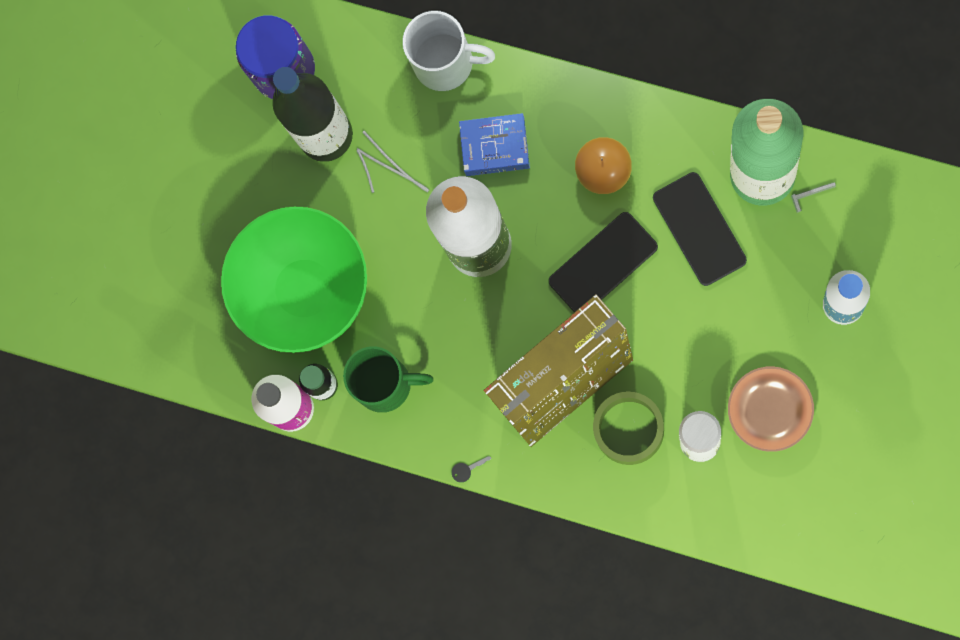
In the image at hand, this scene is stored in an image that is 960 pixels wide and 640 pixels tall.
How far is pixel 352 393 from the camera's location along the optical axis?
2.944m

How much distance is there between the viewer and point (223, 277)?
9.796 feet

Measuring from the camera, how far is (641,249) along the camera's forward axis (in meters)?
3.008

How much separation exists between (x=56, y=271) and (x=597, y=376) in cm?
77.5

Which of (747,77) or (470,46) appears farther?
(747,77)

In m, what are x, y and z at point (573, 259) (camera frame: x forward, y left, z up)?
(3.015, -0.125, 0.081)

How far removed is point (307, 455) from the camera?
12.532 feet

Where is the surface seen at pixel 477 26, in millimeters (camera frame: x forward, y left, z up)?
(3903, 4, 509)

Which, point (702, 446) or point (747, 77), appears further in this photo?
point (747, 77)

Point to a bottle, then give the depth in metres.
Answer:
(311, 115), 2.876 metres

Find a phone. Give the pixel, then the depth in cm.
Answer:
(699,229), 300.4 cm

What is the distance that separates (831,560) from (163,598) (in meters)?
1.334

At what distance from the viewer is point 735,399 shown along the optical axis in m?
2.957

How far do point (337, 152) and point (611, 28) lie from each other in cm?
96.8

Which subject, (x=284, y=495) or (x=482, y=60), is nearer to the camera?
(x=482, y=60)

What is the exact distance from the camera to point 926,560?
2918 mm

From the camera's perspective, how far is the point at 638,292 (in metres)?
3.008

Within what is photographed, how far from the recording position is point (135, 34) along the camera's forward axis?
3132 millimetres

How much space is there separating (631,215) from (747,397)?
0.289m
